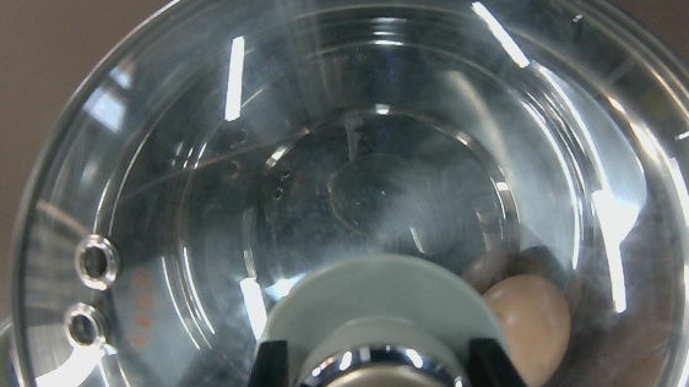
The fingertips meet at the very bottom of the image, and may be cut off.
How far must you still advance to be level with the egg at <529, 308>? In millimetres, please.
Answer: 63 mm
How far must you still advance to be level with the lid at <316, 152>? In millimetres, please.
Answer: 71 mm
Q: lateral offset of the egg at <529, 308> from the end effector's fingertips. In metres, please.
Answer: right by 0.063 m
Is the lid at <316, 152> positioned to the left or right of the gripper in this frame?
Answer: left
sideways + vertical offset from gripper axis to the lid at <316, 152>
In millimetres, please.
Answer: left by 21 mm and up by 56 mm
